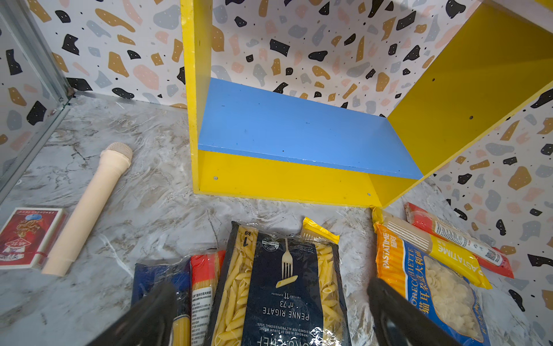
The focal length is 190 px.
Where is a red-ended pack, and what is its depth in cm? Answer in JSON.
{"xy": [492, 260], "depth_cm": 51.4}
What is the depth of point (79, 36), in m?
0.428
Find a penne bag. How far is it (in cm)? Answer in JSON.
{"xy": [279, 304], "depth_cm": 27.7}
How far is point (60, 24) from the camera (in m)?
0.407
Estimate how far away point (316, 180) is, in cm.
53.2
